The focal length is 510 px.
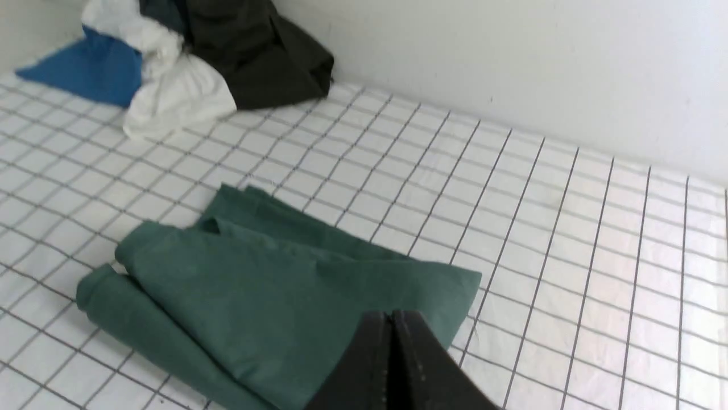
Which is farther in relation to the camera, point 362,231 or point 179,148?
point 179,148

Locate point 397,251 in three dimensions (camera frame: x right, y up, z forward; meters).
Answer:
(0.026, -0.043, 0.591)

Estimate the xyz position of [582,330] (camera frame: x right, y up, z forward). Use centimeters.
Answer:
(20.9, -11.7, 52.4)

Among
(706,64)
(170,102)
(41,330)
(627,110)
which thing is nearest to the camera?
(41,330)

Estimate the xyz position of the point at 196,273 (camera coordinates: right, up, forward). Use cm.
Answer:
(-18.3, -6.0, 53.0)

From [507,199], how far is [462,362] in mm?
248

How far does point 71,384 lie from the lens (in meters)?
0.482

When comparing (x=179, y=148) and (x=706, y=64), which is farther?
(x=179, y=148)

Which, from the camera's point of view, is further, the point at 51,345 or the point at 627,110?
the point at 627,110

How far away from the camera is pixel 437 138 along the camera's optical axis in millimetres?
756

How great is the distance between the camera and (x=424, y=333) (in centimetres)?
10.1

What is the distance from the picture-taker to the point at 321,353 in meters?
0.468

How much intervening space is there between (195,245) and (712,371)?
20.89 inches

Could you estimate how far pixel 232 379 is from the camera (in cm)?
45.8

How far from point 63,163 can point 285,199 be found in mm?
324

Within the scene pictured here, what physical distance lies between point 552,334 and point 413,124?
38.1 centimetres

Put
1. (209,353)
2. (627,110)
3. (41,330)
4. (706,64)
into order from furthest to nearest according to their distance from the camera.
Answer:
(627,110)
(706,64)
(41,330)
(209,353)

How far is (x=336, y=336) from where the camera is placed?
48.1 centimetres

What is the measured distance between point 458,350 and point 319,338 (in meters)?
0.137

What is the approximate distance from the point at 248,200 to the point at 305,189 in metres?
0.075

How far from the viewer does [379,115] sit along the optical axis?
31.29 inches

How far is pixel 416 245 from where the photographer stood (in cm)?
60.3

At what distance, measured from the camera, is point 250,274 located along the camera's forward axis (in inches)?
21.37
